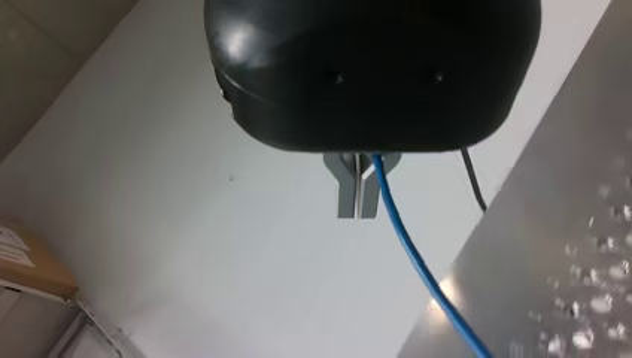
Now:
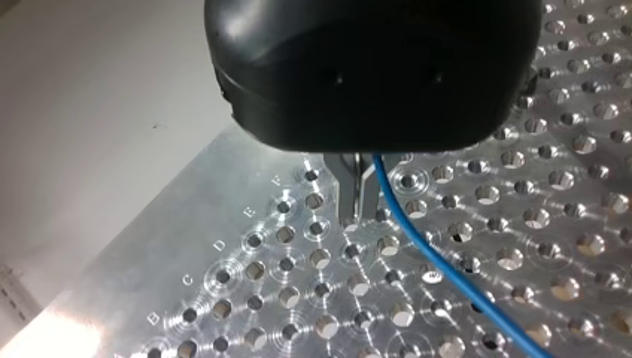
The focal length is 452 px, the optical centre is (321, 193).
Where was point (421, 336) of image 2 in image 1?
out of view
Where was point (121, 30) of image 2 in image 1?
[182, 80]
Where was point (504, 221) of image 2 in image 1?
out of view
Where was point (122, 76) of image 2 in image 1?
[191, 128]
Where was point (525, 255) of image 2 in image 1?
out of view
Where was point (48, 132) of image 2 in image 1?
[132, 190]
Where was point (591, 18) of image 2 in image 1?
out of view
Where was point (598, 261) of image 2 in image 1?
out of view
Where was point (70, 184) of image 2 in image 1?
[161, 241]
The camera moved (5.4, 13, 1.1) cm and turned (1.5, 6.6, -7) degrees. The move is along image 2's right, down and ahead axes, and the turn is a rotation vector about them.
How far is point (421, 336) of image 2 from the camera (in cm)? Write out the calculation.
Match in image 1: out of view, so can't triangulate
Depth by eye ≈ 16.2 cm
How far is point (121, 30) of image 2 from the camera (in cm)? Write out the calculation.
Match in image 1: (182, 80)
Lens distortion: small
Without the rotation = (182, 80) rotated by (-1.5, -6.6, 7) degrees = (139, 68)
Shift in y = 68 − 30 = 38 px
Pixels from centre = 68 − 193 = -125 px
Depth = (focal length × move down − pixels from centre × move ahead) ÷ shift = (452 × 13 − (-125) × 1.1) ÷ 38 = (5876 − (-137.5)) ÷ 38 = 6013.5 ÷ 38 = 158.2 cm
